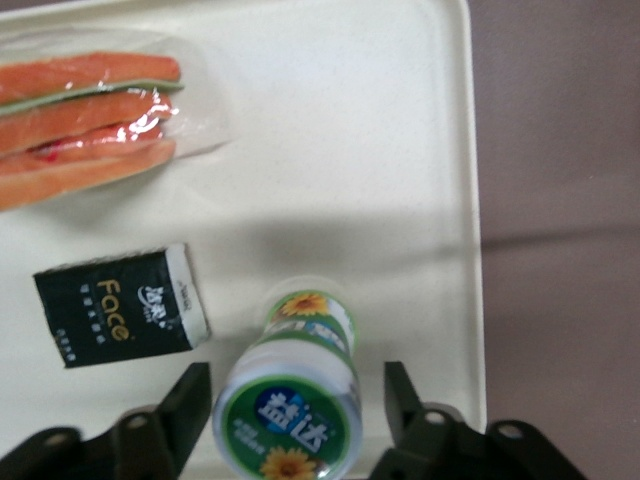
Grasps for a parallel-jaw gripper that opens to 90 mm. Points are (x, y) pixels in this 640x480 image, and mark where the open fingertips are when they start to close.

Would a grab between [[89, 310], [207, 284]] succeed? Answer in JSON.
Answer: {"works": false, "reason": "finger_hits_object"}

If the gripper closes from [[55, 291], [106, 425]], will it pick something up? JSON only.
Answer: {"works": false, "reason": "finger_hits_object"}

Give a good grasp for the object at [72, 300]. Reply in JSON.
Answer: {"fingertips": [[58, 247], [172, 358]]}

